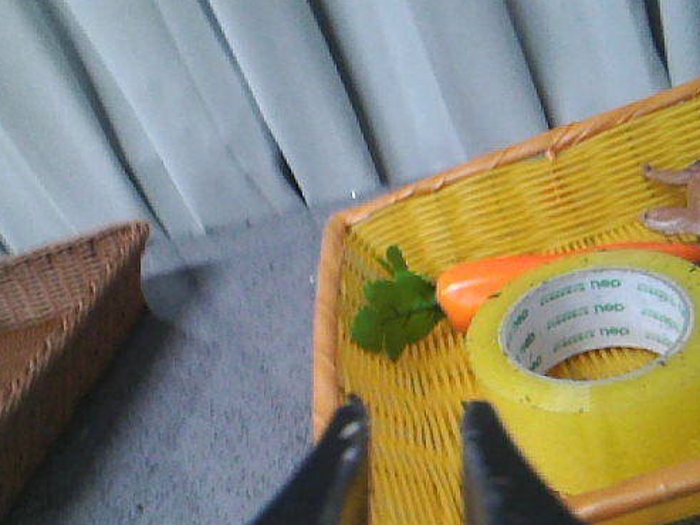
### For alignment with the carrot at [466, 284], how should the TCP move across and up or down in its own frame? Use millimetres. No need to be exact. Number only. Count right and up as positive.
37, -74

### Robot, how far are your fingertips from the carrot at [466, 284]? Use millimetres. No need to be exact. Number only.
268

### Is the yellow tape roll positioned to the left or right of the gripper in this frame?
right

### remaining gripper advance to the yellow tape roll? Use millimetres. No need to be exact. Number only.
122

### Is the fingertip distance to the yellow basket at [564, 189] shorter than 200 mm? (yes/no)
no

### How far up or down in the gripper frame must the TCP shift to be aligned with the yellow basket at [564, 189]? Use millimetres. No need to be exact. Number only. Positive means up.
-41

